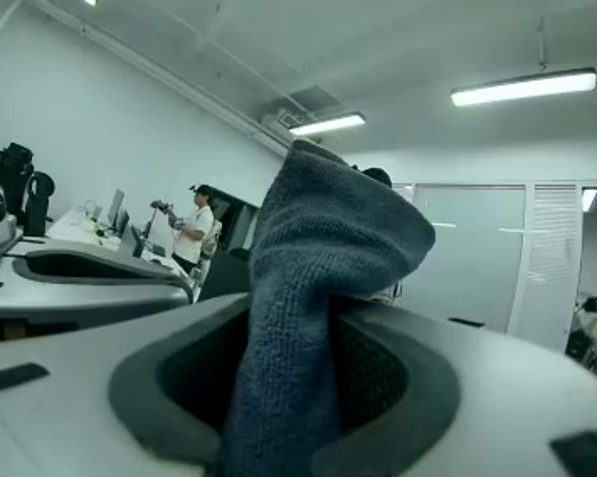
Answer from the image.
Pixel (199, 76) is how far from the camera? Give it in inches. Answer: ~122.6 inches
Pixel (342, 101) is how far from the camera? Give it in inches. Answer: ~140.2 inches
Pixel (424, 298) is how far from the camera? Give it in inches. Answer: ~97.3 inches
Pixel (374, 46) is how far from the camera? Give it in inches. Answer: ~84.9 inches
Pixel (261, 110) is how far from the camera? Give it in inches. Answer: ~156.2 inches
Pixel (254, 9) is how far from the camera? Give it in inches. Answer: ~78.8 inches
